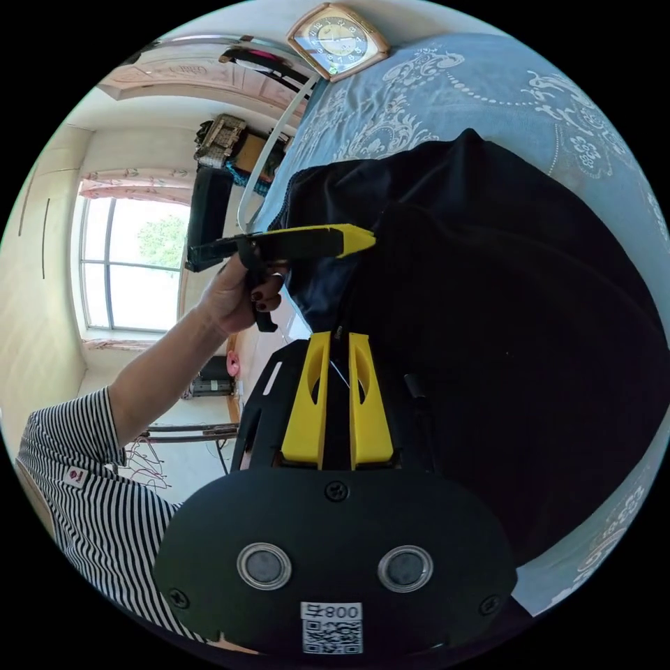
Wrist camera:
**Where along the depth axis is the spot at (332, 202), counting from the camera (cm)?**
33.1 cm from the camera.

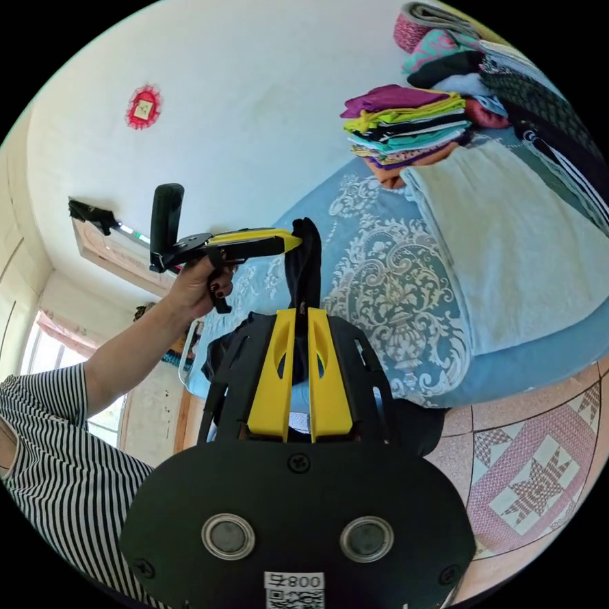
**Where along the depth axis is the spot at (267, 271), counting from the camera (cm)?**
115.6 cm from the camera.

